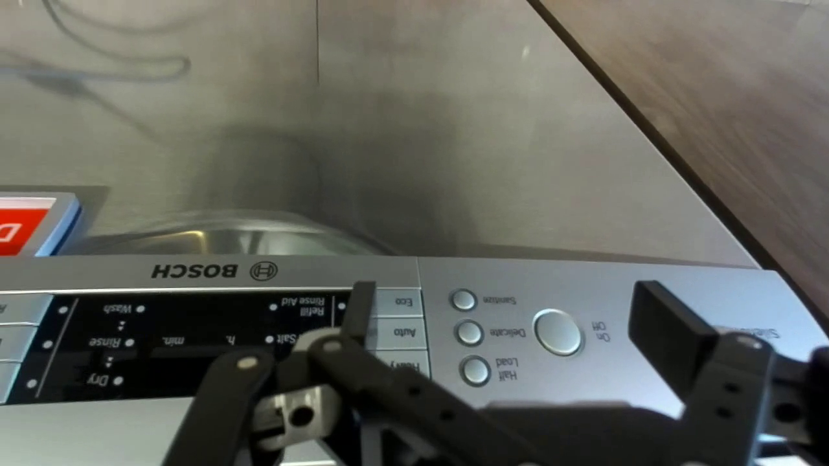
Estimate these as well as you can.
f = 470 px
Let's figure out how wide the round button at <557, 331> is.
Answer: Around 0.9 in
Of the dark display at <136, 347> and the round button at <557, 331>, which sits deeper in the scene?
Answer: The round button
